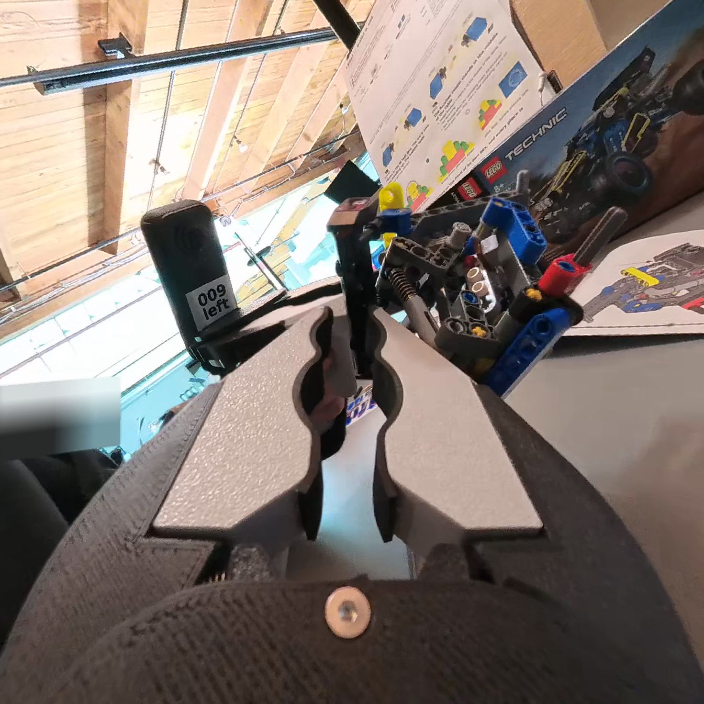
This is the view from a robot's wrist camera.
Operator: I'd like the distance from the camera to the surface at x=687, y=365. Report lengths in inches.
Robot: 7.2
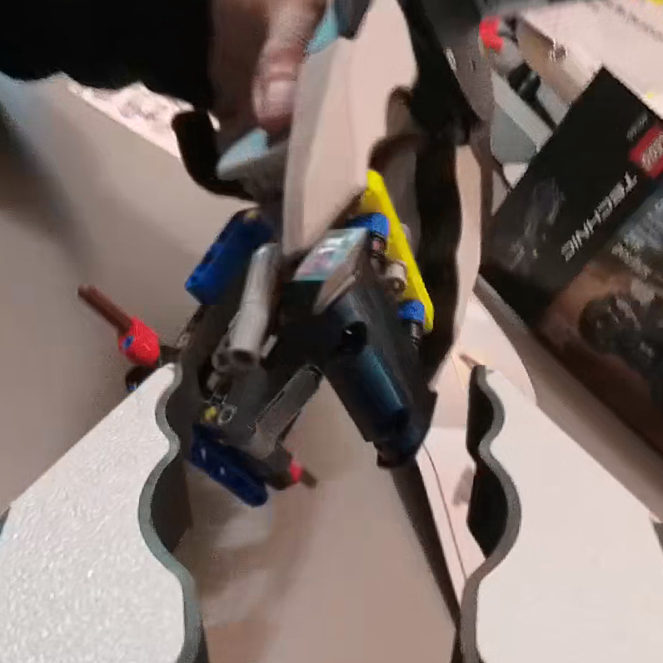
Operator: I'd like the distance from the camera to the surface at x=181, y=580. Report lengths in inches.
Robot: 3.0
